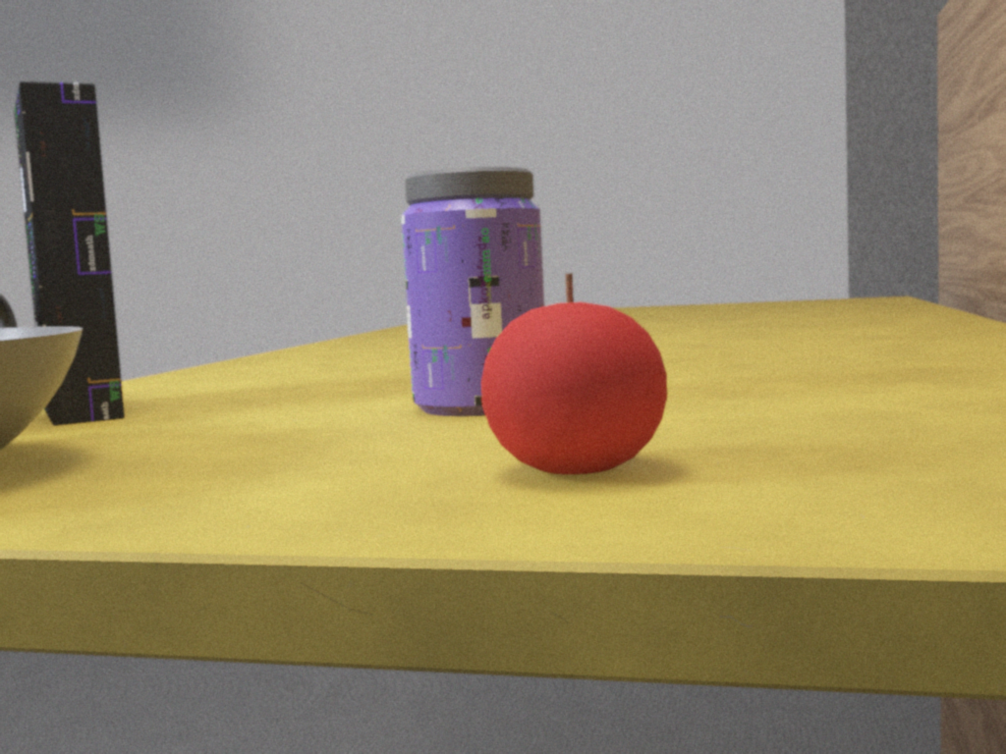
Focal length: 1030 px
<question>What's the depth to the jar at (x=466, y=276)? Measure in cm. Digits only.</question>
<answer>49.6</answer>
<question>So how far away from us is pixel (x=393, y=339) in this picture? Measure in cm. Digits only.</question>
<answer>112.7</answer>
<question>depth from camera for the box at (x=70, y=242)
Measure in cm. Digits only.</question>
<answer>54.6</answer>
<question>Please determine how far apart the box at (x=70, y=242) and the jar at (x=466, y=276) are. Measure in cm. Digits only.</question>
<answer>21.8</answer>
